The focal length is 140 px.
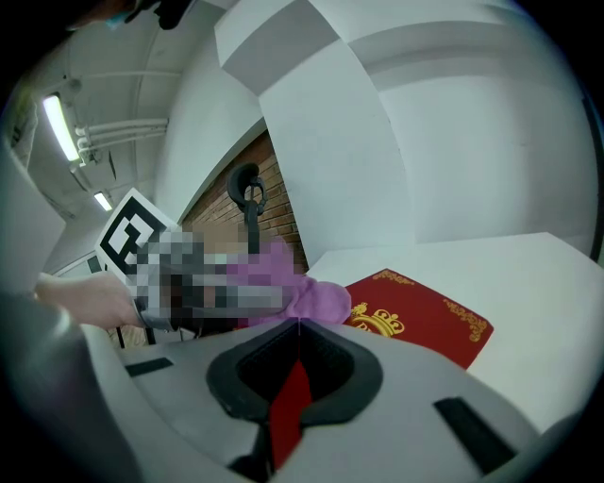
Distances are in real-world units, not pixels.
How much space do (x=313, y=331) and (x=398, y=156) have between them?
440 mm

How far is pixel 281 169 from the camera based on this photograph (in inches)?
20.16

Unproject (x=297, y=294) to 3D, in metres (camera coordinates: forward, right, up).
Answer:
(0.158, -0.005, -0.056)

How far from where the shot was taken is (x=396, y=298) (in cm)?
14.6

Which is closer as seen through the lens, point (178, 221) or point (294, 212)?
point (294, 212)

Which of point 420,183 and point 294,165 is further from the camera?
point 294,165

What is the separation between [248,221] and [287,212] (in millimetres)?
512

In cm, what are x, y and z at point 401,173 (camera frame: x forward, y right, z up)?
(31.2, 26.6, 19.5)

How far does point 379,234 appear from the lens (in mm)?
406

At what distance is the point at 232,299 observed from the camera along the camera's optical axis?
4.33 inches

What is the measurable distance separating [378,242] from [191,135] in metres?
1.614

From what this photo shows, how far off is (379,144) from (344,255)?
1.111 feet

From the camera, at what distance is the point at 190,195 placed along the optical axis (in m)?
1.216

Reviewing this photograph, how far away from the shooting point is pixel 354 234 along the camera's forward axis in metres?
0.452

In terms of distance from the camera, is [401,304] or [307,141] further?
[307,141]

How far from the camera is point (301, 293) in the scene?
6.31 inches

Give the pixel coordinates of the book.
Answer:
(426, 321)

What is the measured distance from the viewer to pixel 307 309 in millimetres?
151
